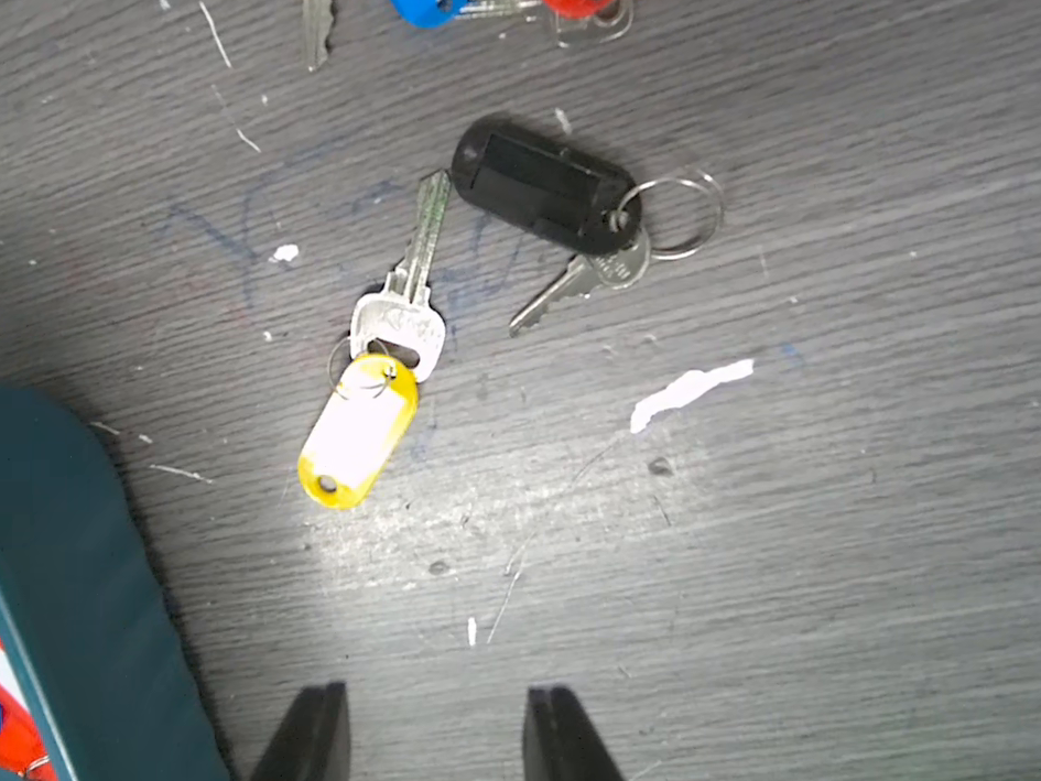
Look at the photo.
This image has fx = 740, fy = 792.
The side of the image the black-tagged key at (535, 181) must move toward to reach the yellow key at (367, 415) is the left.
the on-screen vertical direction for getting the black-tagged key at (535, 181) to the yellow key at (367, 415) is down
